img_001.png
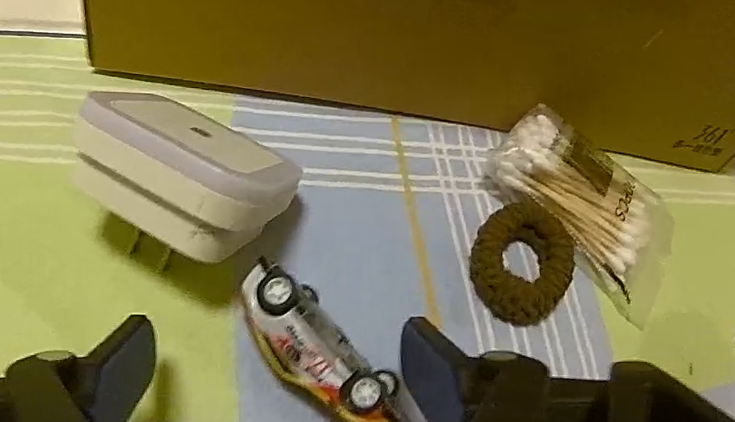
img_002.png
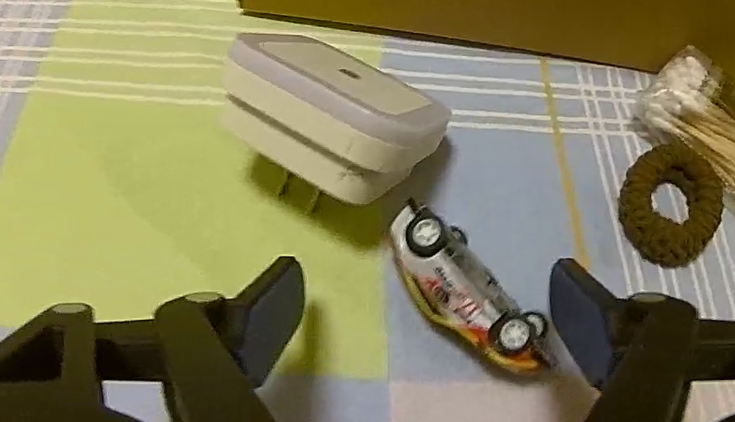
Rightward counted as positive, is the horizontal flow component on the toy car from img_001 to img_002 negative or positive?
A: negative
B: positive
B

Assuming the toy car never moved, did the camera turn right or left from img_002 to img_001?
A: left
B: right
B

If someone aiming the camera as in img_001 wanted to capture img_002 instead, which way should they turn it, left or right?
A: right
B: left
B

